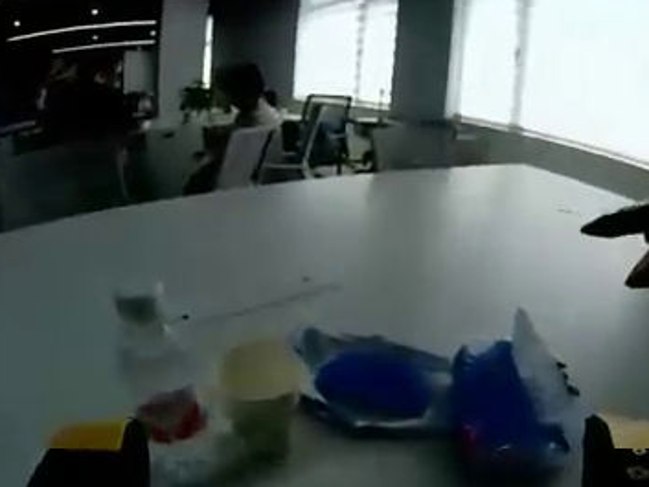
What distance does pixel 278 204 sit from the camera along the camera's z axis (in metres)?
0.895

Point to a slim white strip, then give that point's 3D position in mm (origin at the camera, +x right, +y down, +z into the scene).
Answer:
(256, 305), at (-92, 83, 513)

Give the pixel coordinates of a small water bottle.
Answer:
(153, 357)

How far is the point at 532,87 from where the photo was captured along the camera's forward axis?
213.6 centimetres

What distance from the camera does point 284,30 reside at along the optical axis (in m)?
4.346

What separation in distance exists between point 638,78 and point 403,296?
208.2 centimetres

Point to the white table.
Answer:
[421, 230]

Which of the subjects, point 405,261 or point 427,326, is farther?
point 405,261

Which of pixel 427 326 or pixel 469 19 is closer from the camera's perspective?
pixel 427 326

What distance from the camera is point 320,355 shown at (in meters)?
0.413

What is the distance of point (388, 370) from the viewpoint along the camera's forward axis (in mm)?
379

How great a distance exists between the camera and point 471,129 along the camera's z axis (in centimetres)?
264.2

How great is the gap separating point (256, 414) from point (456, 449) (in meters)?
0.173

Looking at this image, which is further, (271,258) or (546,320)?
(271,258)

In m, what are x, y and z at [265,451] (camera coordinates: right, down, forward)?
(-0.056, 0.177, 0.299)

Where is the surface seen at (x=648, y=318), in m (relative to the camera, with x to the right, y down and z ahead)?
(0.469, 0.116, 0.418)

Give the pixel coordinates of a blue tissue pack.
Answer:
(510, 407)

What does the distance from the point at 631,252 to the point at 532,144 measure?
1.894 metres

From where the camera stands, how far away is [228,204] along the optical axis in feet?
2.944

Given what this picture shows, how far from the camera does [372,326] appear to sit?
46.5 cm

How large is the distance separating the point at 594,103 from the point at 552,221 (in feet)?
5.356

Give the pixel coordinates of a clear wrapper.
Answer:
[375,383]

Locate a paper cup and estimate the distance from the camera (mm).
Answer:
(263,392), 273 mm
